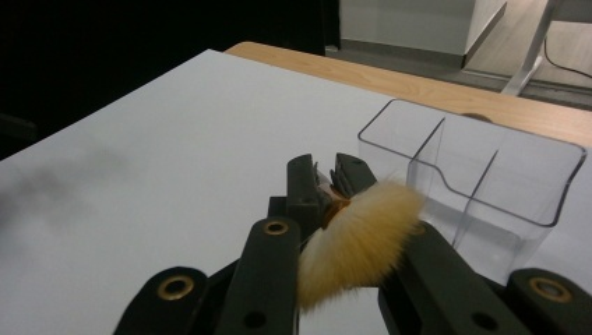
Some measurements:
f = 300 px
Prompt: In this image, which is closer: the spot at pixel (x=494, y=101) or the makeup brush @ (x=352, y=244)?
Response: The makeup brush @ (x=352, y=244)

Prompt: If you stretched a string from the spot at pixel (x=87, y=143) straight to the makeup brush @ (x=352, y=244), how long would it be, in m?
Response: 0.528 m

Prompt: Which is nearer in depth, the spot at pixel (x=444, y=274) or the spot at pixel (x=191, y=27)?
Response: The spot at pixel (x=444, y=274)

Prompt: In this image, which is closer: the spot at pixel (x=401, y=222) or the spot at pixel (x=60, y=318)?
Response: The spot at pixel (x=401, y=222)

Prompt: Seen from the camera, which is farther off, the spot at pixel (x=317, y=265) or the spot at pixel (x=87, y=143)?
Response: The spot at pixel (x=87, y=143)

